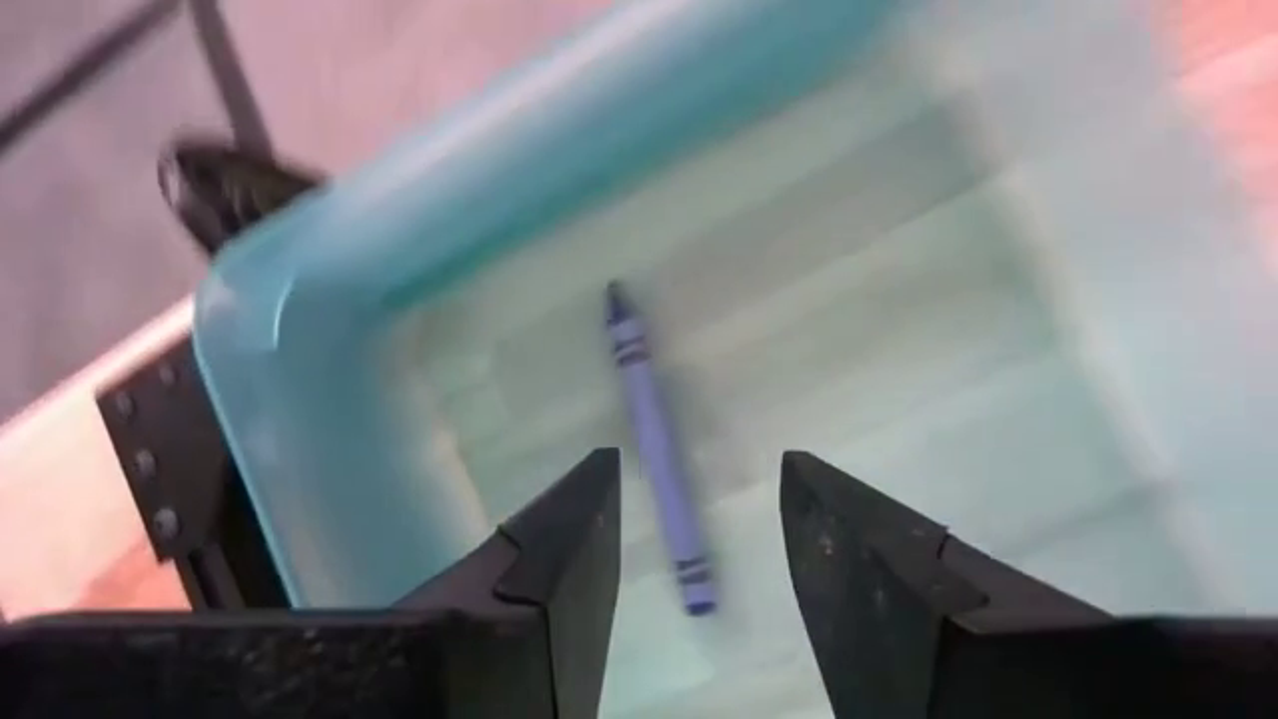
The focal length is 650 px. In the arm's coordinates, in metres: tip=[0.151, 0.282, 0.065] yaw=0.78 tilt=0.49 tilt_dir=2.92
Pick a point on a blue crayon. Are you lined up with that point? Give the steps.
Blue crayon: pixel (657, 444)
Going straight down, the gripper lands at: (753, 449)
Offset right in the image ≈ -0.025 m
Offset up in the image ≈ 0.002 m
Image right, in the arm's axes = (cos(yaw), sin(yaw)) = (cos(0.78), sin(0.78)) = (0.711, 0.703)
Image up, in the arm's axes = (-sin(yaw), cos(yaw)) = (-0.703, 0.711)
Move = offset right × image right + offset up × image up = -0.025 × (0.711, 0.703) + 0.002 × (-0.703, 0.711) = (-0.019, -0.016) m
New position = tip + move = (0.151, 0.282) + (-0.019, -0.016) = (0.132, 0.266) m
Distance to move = √((-0.019)² + (-0.016)²) = 0.025 m
Lined up (within 0.02 m)? 0.025 ≥ 0.02, so no
